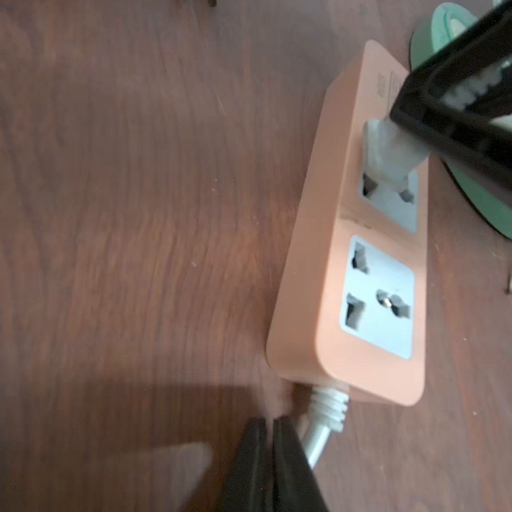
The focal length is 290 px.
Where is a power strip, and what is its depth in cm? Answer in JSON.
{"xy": [347, 329], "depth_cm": 8.6}
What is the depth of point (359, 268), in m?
0.097
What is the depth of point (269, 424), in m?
0.097
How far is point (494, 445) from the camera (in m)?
0.163
